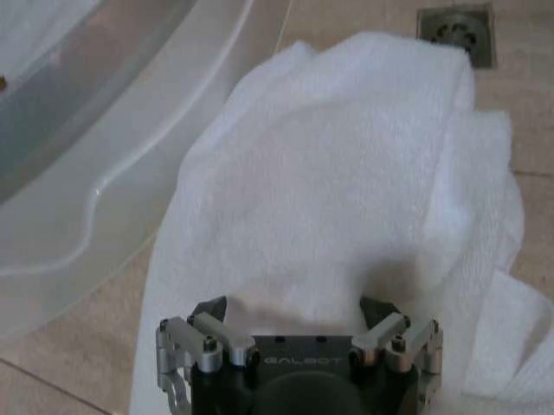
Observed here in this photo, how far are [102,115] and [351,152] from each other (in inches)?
10.17

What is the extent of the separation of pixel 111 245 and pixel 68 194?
0.227ft

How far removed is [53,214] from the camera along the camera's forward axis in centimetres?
31.2

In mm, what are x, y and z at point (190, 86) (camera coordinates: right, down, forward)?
(-113, -120, 356)

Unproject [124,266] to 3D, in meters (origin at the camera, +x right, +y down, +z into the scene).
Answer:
(-0.209, 0.054, 0.376)

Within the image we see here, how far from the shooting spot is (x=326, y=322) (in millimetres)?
193

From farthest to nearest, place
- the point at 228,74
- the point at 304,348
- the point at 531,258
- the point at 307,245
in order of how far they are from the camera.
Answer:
1. the point at 228,74
2. the point at 531,258
3. the point at 307,245
4. the point at 304,348

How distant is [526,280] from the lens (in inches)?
10.79

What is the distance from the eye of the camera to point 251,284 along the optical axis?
216 millimetres

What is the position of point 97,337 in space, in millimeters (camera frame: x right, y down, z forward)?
(-228, 117, 349)

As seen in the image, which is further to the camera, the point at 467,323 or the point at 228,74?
the point at 228,74

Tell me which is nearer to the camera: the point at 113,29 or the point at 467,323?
the point at 467,323

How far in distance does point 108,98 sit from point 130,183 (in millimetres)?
81

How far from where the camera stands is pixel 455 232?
0.588 ft

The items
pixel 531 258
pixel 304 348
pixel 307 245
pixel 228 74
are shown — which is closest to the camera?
pixel 304 348

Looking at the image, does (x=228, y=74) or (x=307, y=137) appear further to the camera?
(x=228, y=74)

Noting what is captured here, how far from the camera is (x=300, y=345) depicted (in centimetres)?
13.9

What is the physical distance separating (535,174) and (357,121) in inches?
9.56

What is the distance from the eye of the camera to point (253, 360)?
0.12m

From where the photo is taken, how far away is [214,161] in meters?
0.24

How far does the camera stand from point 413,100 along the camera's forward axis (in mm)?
208

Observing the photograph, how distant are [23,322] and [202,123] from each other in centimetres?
30.2

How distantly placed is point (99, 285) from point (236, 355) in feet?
1.09
